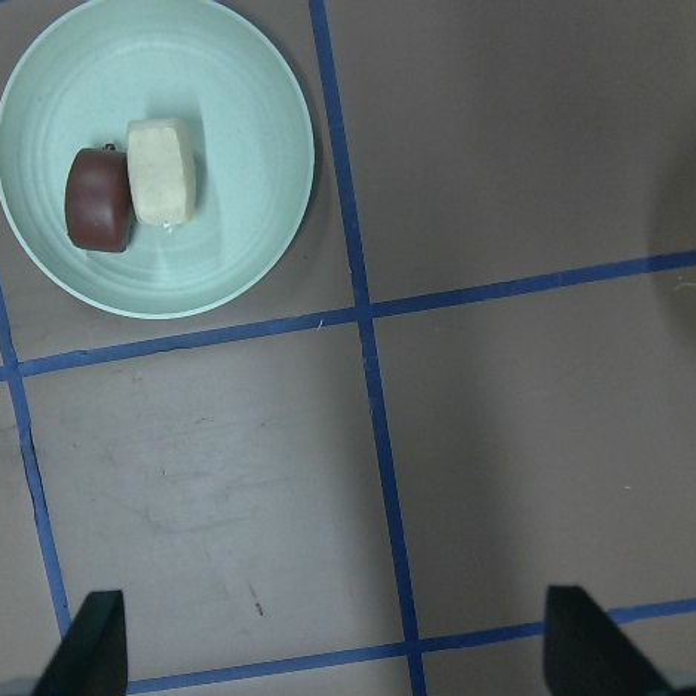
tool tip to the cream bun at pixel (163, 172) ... 30.8 cm
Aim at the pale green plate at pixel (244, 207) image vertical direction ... up
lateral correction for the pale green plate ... left
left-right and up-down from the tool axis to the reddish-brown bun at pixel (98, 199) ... left: 12.0 cm and up: 12.6 cm
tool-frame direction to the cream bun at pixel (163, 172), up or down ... up
